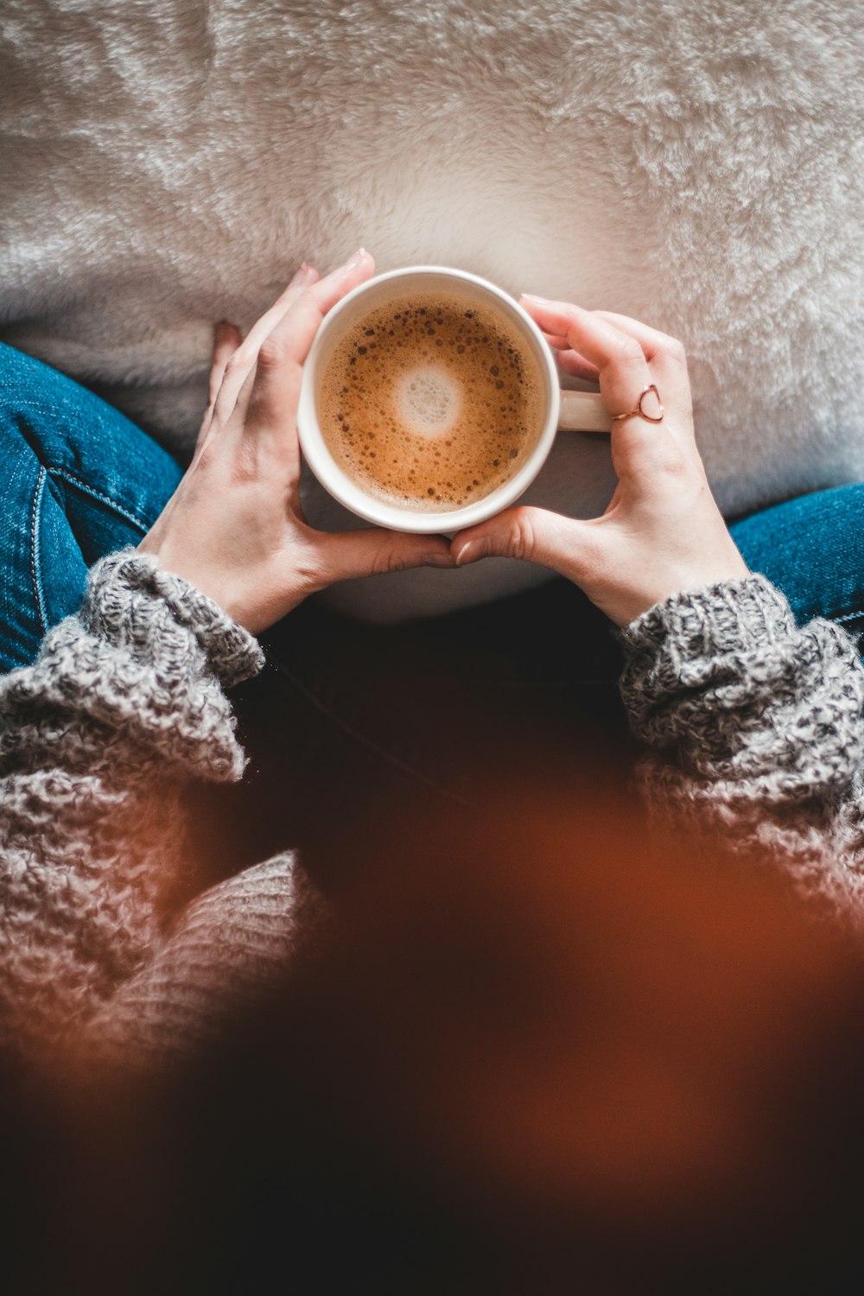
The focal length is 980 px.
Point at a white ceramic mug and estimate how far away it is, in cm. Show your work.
Pixel: (470, 292)
Edges: (302, 390), (605, 409)
Span in pixels = √((605 - 302)² + (409 - 390)²) = 304 px
Physical span ≈ 10.9 cm
Depth = focal length · physical span / span in pixels = 980 · 10.9 / 304 = 35.1 cm
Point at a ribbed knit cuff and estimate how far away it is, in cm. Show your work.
Pixel: (147, 606)
Edges: (88, 575), (263, 663)
Span in pixels = √((263 - 88)² + (663 - 575)²) = 196 px
Physical span ≈ 7.1 cm
Depth = focal length · physical span / span in pixels = 980 · 7.1 / 196 = 35.5 cm
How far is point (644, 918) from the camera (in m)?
0.40
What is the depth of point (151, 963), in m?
0.39
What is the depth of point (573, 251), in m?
0.40
